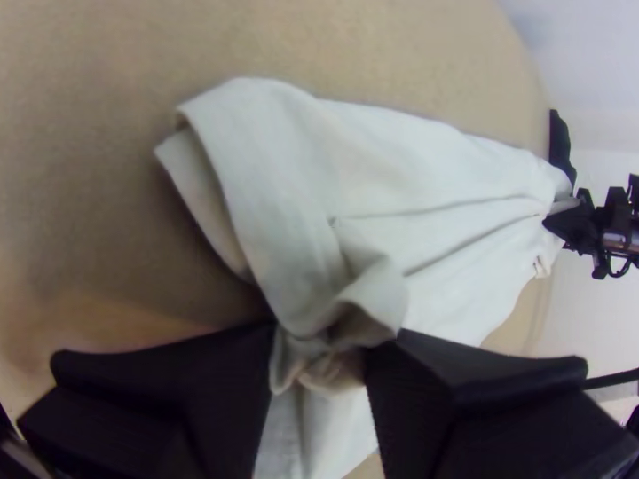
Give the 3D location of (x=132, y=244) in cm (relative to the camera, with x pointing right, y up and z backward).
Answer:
(-4.9, -0.1, -7.0)

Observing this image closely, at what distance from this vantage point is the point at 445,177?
0.144 m

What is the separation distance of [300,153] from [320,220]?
0.073ft

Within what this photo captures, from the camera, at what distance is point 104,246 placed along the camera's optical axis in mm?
65

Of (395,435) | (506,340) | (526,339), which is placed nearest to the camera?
(395,435)

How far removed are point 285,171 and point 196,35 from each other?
0.050 m

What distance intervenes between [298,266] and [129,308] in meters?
0.052

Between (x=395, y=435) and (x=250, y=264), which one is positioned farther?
(x=250, y=264)

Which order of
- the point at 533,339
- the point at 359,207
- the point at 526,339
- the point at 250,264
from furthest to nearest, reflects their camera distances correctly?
the point at 533,339
the point at 526,339
the point at 359,207
the point at 250,264

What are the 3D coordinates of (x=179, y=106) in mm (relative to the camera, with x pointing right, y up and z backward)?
(-38, 37, -72)

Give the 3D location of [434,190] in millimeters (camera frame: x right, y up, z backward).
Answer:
(55, 24, -139)

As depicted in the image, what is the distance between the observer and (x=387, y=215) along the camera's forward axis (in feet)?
0.403

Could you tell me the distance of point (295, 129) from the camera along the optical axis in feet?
0.299

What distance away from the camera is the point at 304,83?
0.095 meters

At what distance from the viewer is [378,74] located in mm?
116

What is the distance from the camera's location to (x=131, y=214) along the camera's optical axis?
6.9 centimetres

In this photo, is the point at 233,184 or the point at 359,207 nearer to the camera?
the point at 233,184

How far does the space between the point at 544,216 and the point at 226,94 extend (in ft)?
1.282

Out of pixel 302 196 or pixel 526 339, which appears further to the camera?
pixel 526 339

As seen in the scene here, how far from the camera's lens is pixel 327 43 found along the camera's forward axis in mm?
97

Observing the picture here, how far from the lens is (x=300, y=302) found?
9.4cm

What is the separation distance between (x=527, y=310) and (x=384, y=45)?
46.0 cm

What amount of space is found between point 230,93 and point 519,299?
406 mm
